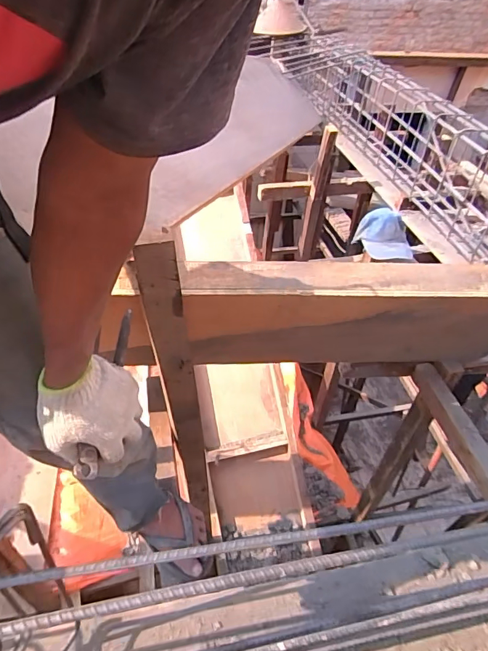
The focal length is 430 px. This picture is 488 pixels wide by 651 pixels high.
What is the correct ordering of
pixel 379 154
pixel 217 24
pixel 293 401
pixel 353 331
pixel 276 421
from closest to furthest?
pixel 217 24 → pixel 353 331 → pixel 276 421 → pixel 379 154 → pixel 293 401

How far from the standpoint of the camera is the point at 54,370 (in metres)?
0.461

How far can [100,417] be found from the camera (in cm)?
48.7

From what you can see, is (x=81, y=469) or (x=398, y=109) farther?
(x=398, y=109)

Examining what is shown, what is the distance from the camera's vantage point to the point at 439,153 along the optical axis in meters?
1.837

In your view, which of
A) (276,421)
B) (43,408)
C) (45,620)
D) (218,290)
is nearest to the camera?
(43,408)

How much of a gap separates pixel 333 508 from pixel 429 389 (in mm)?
973

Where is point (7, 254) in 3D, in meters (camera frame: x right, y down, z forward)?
(-0.252, -0.076, 0.457)

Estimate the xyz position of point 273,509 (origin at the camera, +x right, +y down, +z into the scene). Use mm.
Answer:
(120, 739, 1721)

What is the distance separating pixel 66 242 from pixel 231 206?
5.831 ft

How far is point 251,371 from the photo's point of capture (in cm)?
185.2

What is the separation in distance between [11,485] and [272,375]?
4.100ft

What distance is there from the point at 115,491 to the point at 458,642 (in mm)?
627

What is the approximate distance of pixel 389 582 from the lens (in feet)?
2.543

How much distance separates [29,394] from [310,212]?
1795mm

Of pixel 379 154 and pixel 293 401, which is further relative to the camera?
pixel 293 401

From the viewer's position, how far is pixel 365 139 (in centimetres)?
220.9

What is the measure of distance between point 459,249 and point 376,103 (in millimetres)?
1190

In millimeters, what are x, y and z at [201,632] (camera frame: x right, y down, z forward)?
(-71, 511, 714)

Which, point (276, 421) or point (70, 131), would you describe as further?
point (276, 421)

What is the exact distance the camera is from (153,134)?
0.274 metres

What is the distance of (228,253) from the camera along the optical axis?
2036 mm

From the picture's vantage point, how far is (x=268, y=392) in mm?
1843
